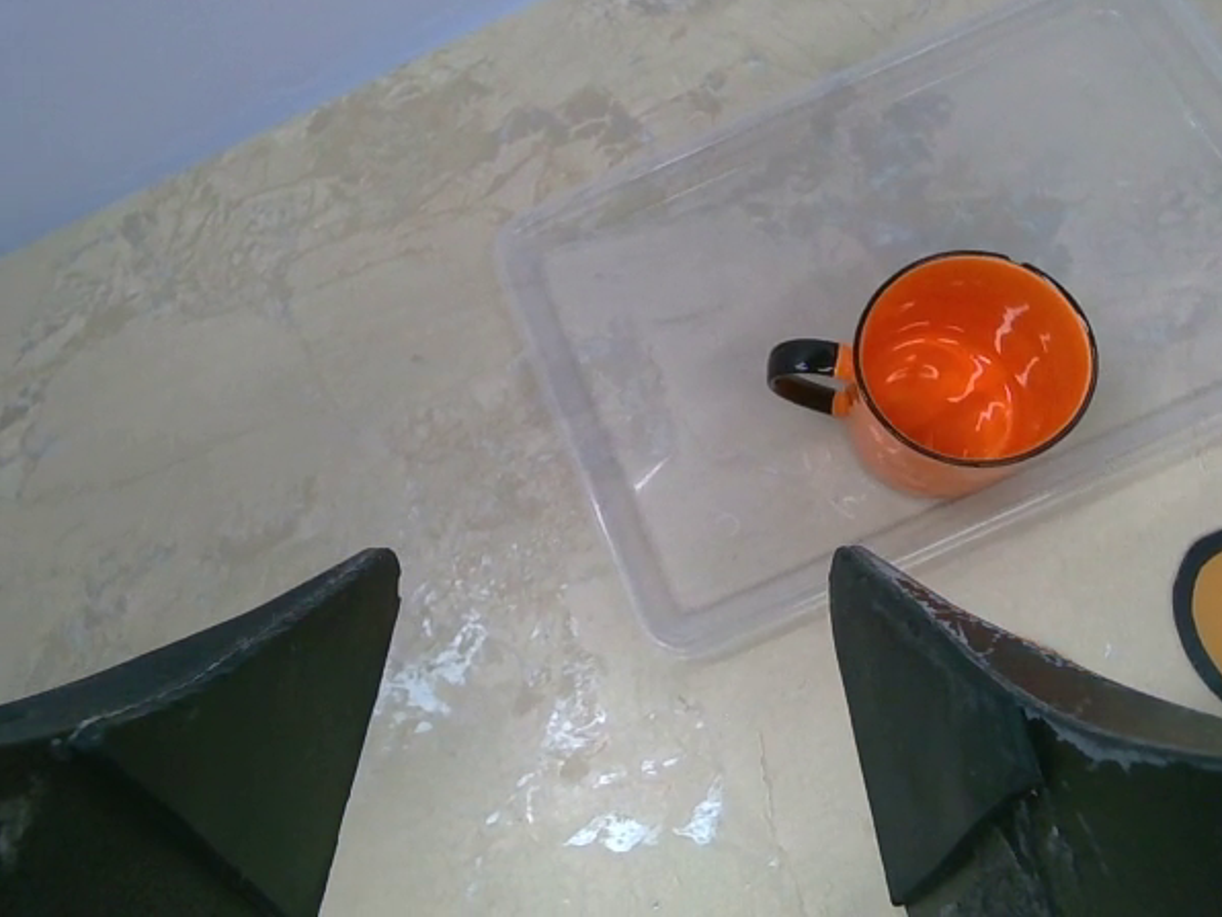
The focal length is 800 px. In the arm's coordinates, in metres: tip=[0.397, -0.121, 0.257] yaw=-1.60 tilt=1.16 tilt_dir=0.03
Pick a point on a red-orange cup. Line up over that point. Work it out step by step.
Red-orange cup: at (966, 372)
Spot straight below the gripper: (706, 645)
Gap right in the image: about 0.126 m
Gap up in the image: about 0.122 m
Image right, in the arm's axes = (cos(yaw), sin(yaw)) = (cos(-1.60), sin(-1.60)) = (-0.029, -1.000)
Image up, in the arm's axes = (-sin(yaw), cos(yaw)) = (1.000, -0.029)
Move = gap right * image right + gap up * image up = 0.126 * (-0.029, -1.000) + 0.122 * (1.000, -0.029) = (0.118, -0.130) m
Goal = tip + move = (0.397, -0.121) + (0.118, -0.130) = (0.515, -0.251) m
Distance to move = sqrt(0.118^2 + (-0.130)^2) = 0.176 m
Lined up already (within 0.02 m)? 0.176 >= 0.02, so no
